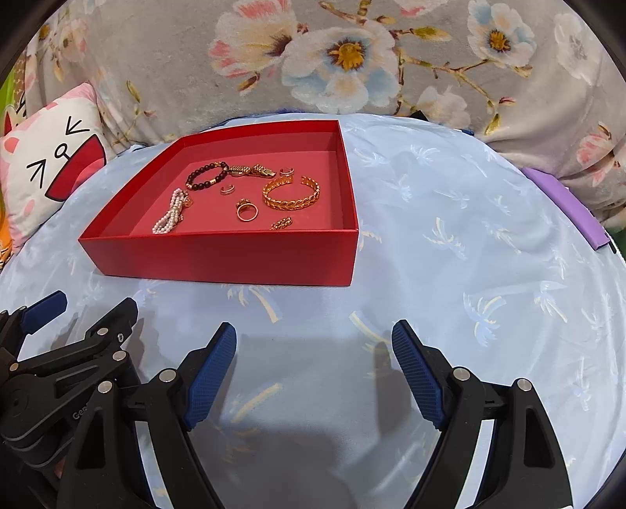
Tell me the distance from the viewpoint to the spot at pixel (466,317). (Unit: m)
Around 0.143 metres

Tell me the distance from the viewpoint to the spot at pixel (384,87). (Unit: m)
Around 0.364 metres

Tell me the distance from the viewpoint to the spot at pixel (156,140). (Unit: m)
Around 0.457 metres

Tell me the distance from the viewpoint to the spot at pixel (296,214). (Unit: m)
Around 0.222 metres

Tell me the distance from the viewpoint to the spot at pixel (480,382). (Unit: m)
Around 0.062 metres

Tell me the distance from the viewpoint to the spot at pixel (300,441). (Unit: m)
Around 0.097 metres

